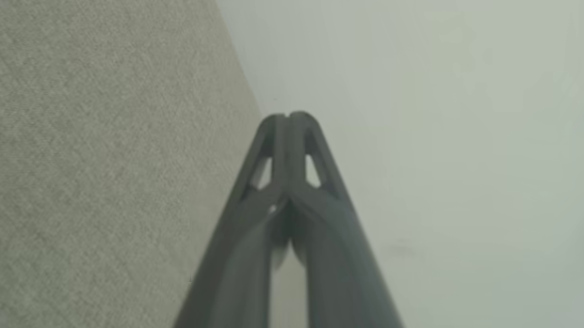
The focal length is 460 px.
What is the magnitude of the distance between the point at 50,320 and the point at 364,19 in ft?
1.756

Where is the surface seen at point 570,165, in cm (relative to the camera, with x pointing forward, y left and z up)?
(77.9, -47.7, -0.4)

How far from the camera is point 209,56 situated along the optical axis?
370 mm

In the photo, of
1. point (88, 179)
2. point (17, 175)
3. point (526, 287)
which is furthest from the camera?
point (526, 287)

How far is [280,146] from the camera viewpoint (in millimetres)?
95

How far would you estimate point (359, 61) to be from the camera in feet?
2.185

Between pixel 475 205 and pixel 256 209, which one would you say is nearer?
pixel 256 209

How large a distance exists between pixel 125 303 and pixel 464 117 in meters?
0.617

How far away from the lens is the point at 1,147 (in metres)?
0.176

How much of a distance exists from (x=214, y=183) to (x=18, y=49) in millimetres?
176

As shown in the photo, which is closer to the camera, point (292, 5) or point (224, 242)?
point (224, 242)

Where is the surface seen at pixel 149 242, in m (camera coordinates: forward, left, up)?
(0.260, 0.077, -0.041)

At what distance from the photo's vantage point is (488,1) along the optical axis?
1.920 feet

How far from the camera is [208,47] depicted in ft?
1.228

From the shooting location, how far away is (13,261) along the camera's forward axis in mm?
181

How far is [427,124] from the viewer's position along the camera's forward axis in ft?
2.421

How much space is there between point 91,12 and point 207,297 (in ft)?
0.686

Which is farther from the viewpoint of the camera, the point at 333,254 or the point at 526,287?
the point at 526,287

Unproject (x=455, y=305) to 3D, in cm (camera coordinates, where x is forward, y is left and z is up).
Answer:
(108.9, -37.1, -32.0)

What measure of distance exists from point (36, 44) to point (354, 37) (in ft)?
1.655

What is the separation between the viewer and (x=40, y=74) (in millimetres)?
195

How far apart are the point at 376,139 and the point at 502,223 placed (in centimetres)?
32.5

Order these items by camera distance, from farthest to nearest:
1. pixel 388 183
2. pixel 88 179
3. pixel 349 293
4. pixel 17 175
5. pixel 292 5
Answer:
pixel 388 183, pixel 292 5, pixel 88 179, pixel 17 175, pixel 349 293
